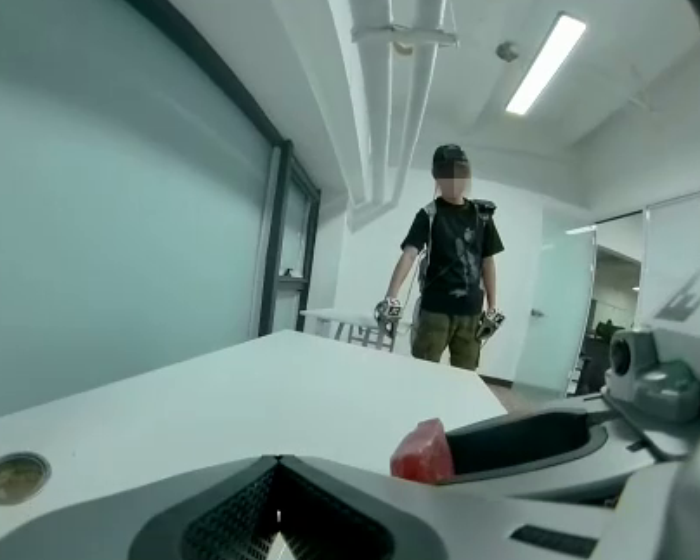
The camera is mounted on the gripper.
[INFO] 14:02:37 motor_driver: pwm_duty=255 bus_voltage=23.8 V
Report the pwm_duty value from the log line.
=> The pwm_duty value is 255.
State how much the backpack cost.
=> Can't tell from the photo.
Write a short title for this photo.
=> Standing Across the Table
Tell me how far into the scene the person at (451, 259) sits, measured from the camera. (in feet)
=> roughly 5.0 ft
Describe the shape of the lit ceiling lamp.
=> It is a long, narrow rectangle.
So how far away from us is the spot at (418, 453) in this picture in feet?
=> roughly 0.4 ft
